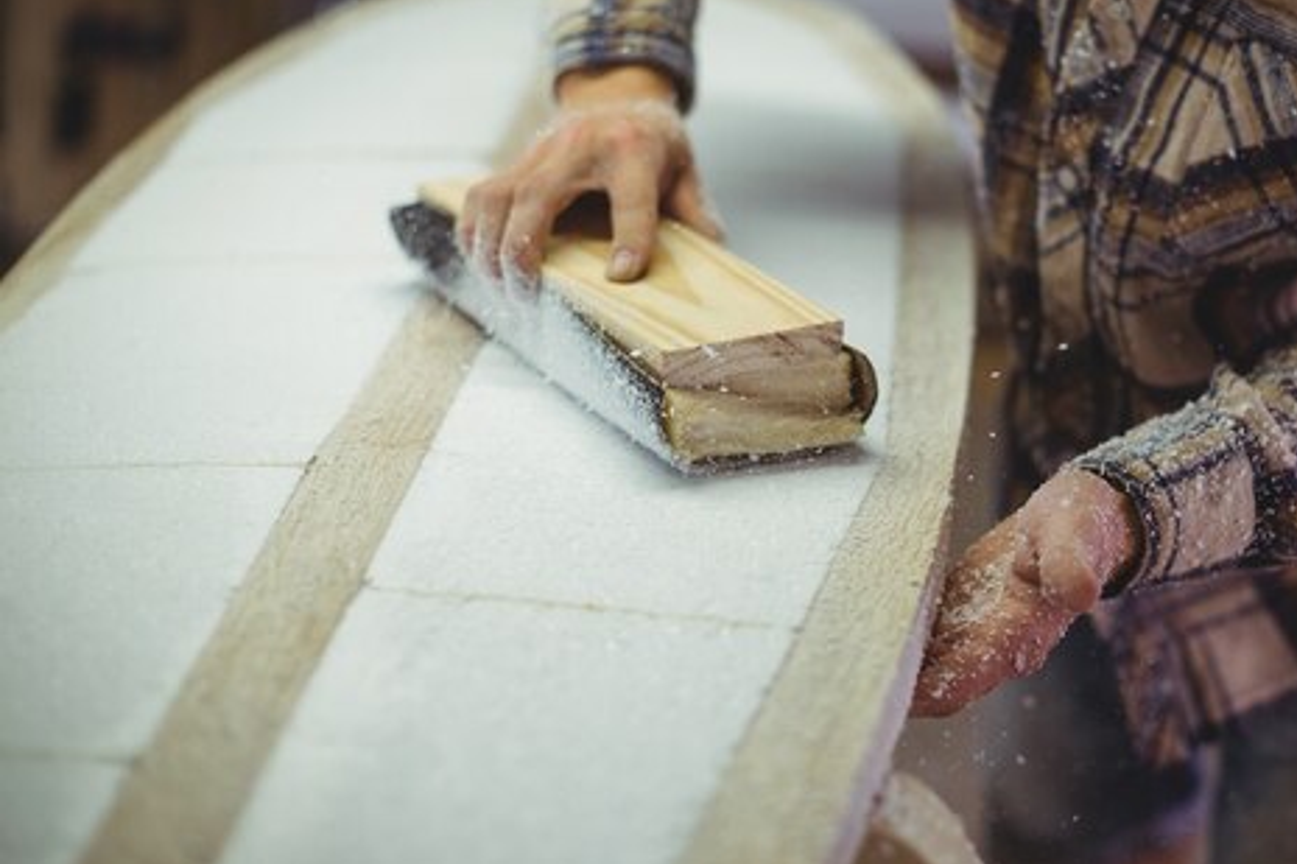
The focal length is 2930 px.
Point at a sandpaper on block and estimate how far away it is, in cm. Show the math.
Position in the image: (663, 339)
Opposite edges: (395, 233), (865, 418)
Span in pixels = sqrt((865 - 395)**2 + (418 - 233)**2) = 505 px
Real span ~ 21.0 cm
Distance = focal length * real span / span in pixels = 2930 * 21.0 / 505 = 121.8 cm
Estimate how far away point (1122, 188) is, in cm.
129.7
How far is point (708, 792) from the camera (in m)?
1.028
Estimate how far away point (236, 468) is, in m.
1.193
